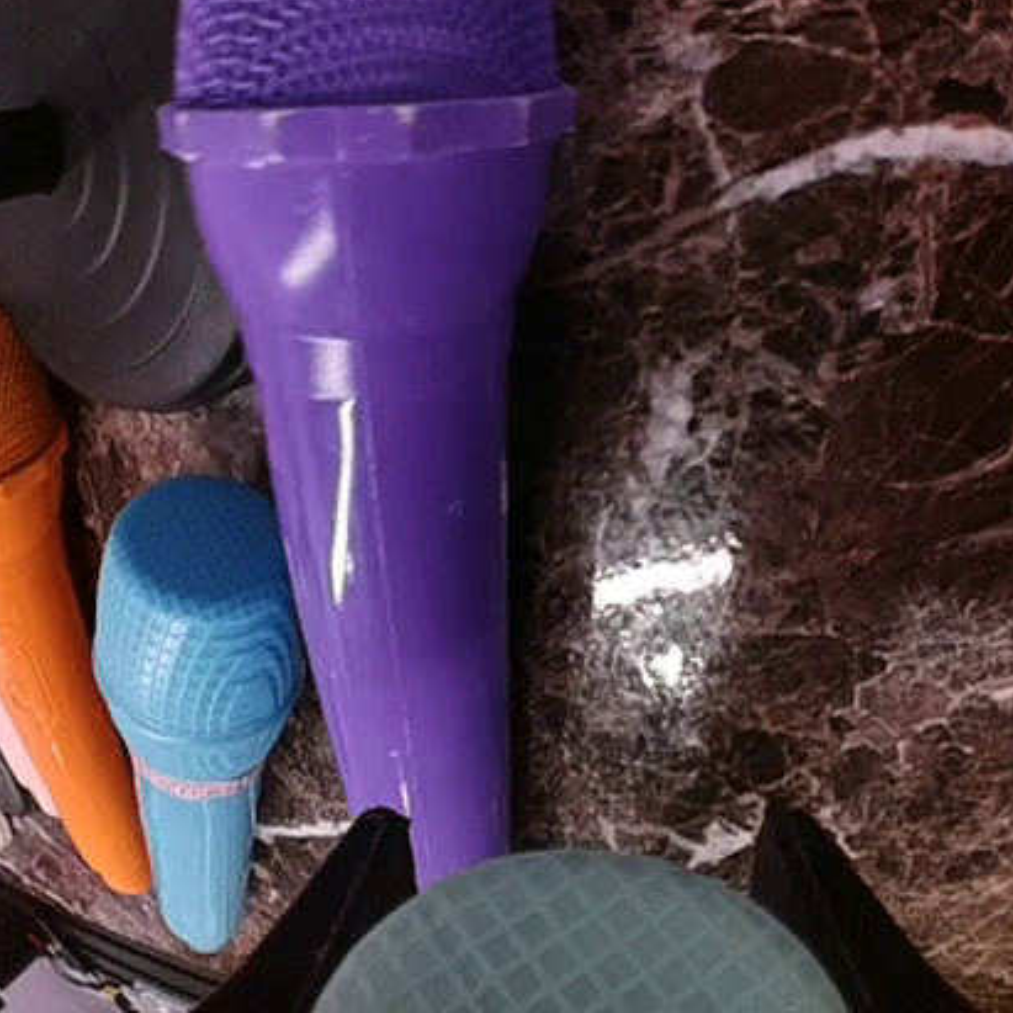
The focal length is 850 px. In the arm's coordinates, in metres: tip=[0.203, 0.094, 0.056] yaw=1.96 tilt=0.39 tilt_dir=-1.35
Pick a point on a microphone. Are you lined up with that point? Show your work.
Microphone: pixel (370, 114)
Spot straight below the gripper: (696, 634)
Gap right in the picture ≈ -0.024 m
Gap up in the picture ≈ 0.082 m
Picture right, in the arm's axes = (cos(yaw), sin(yaw)) = (cos(1.96), sin(1.96)) = (-0.379, 0.925)
Picture up, in the arm's axes = (-sin(yaw), cos(yaw)) = (-0.925, -0.379)
Move = gap right · picture right + gap up · picture up = -0.024 · (-0.379, 0.925) + 0.082 · (-0.925, -0.379) = (-0.067, -0.053) m
Goal = tip + move = (0.203, 0.094) + (-0.067, -0.053) = (0.136, 0.041) m
Distance to move = √((-0.067)² + (-0.053)²) = 0.085 m
Lined up (within 0.02 m)? 0.085 ≥ 0.02, so no
